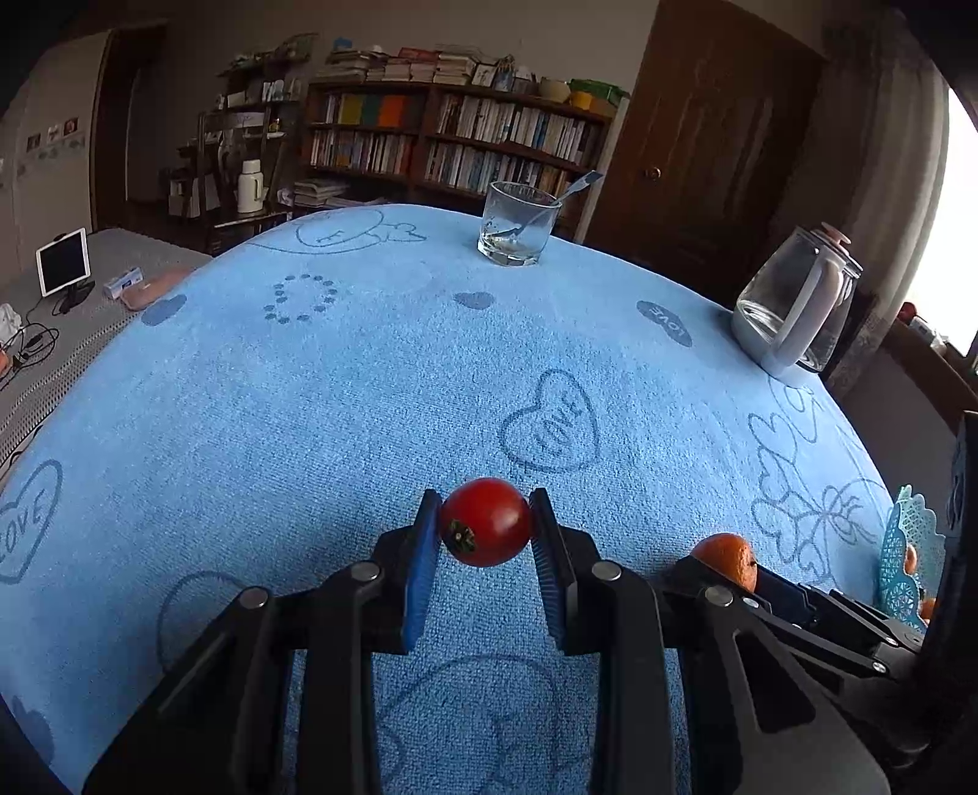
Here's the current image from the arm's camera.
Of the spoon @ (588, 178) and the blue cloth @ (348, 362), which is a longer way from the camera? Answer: The spoon, it's more distant.
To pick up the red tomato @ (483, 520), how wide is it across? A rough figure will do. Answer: Looks like 3 centimetres.
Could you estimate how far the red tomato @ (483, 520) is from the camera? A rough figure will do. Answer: Around 10 centimetres.
